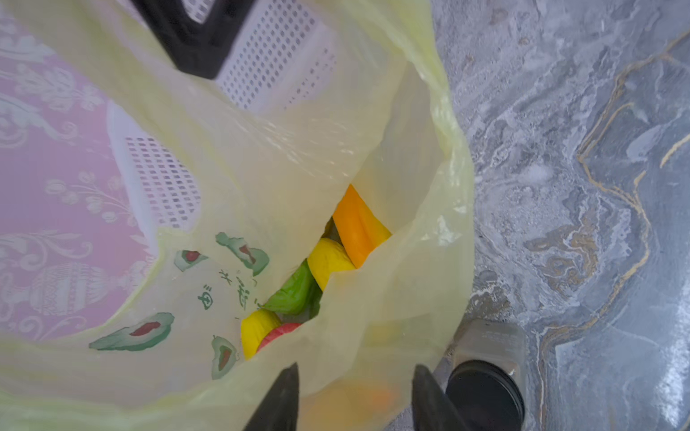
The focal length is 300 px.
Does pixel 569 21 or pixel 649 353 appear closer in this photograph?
pixel 649 353

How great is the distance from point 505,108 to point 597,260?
0.449 ft

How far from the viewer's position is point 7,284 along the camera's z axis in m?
0.440

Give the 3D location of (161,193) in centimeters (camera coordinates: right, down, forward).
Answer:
(-24.9, -2.9, 42.0)

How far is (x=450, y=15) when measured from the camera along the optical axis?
291mm

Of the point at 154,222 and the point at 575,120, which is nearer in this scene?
the point at 575,120

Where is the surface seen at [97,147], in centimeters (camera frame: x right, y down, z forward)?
(-39.5, -10.2, 49.4)

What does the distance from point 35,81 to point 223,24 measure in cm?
51.3

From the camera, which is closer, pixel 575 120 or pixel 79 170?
pixel 575 120

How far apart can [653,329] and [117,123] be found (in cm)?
63.1

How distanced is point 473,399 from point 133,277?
0.611m

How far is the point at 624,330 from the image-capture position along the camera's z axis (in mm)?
219

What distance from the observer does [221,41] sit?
107 millimetres

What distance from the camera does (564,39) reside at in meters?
0.241

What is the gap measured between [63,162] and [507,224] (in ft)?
1.982

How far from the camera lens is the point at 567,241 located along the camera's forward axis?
0.237 meters

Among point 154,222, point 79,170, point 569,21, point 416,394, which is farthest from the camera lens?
point 79,170

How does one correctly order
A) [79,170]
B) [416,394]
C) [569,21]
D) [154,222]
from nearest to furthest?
[416,394], [569,21], [154,222], [79,170]

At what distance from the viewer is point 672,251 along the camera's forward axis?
0.206 meters

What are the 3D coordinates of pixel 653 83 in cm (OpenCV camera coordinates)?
(22.6, -9.0, 21.1)

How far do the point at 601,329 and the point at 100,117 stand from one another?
681 millimetres

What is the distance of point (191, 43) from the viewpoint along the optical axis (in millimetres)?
108

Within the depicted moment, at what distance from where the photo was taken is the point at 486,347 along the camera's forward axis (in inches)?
7.98
